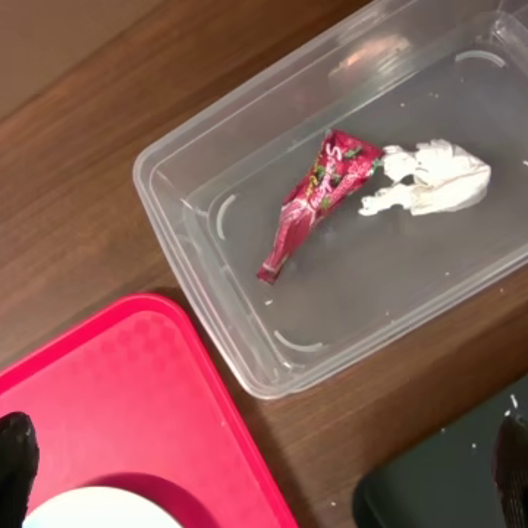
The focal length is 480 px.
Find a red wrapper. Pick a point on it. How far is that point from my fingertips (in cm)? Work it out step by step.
Where the fingertips would meet: pixel (263, 437), depth ≈ 9.5 cm
Red wrapper: pixel (345, 163), depth ≈ 37.3 cm
Ahead = object depth − fingertip depth = 37.3 − 9.5 = 27.8 cm
Right of the fingertips ≈ 6.4 cm
Down from the fingertips ≈ -11.2 cm
Total distance = √(ahead² + right² + down²) = √(27.8² + 6.4² + (-11.2)²) = 30.6 cm
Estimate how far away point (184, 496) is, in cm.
37.2
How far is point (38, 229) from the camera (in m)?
0.44
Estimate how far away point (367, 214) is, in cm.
37.2
